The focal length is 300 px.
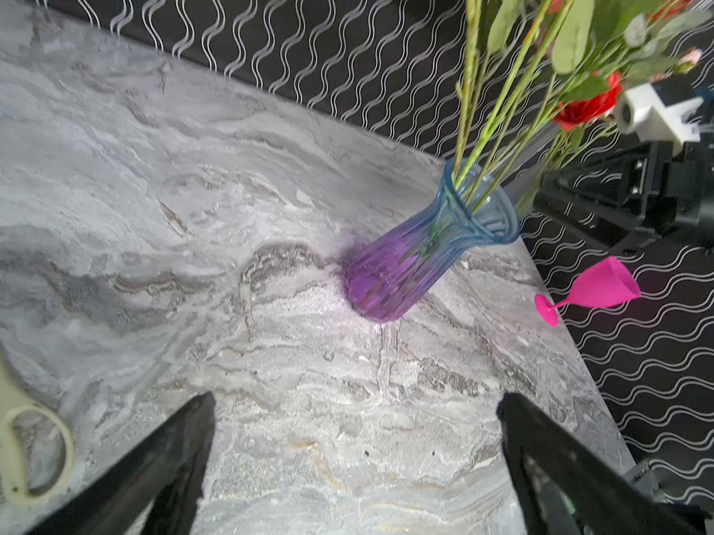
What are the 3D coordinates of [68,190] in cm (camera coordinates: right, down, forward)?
(-30.3, -7.6, 31.3)

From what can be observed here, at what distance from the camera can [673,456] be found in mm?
595

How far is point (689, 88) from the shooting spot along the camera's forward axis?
25.2cm

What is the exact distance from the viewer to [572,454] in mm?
72

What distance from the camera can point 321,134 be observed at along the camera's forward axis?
57.5cm

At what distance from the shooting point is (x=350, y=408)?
1.195 feet

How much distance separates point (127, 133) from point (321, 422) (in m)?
0.405

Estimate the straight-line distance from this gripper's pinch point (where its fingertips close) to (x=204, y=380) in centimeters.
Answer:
26.1

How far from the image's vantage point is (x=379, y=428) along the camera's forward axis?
372 mm

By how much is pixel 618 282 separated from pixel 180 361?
0.715 metres

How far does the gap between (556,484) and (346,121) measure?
70.9 cm

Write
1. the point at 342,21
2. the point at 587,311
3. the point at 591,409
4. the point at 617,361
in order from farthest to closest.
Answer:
the point at 587,311
the point at 617,361
the point at 591,409
the point at 342,21

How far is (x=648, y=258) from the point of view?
0.625 metres

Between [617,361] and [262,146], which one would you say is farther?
[617,361]

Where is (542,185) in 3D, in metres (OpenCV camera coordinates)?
(0.180, -0.075, 0.283)

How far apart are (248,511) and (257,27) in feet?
2.056

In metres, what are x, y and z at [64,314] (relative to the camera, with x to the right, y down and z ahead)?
(-0.258, 0.039, 0.270)

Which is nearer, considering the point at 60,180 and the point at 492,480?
the point at 60,180

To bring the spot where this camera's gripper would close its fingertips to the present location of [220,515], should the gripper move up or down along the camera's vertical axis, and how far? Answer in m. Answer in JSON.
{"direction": "down", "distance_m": 0.150}

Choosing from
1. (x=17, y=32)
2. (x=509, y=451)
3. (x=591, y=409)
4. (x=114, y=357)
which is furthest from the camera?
(x=591, y=409)

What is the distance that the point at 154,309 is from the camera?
12.09 inches

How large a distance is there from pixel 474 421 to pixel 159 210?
49.8cm

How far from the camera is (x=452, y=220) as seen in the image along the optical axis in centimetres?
28.9

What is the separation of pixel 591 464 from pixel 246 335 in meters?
0.326

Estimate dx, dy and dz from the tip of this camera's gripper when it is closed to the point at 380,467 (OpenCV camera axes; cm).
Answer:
(2.6, 16.6, 25.5)

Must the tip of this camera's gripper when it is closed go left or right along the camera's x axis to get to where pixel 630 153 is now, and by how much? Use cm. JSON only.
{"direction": "right", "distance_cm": 22.6}

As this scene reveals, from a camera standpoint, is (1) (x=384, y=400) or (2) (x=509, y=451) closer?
(2) (x=509, y=451)
